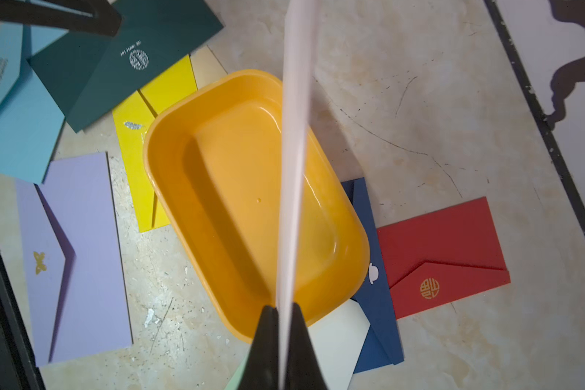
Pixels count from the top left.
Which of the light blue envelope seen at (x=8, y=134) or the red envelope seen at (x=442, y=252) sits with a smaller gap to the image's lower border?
the red envelope

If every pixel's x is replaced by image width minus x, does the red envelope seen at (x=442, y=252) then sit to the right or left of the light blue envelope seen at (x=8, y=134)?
left

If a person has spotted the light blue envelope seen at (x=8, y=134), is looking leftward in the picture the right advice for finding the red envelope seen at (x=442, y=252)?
no

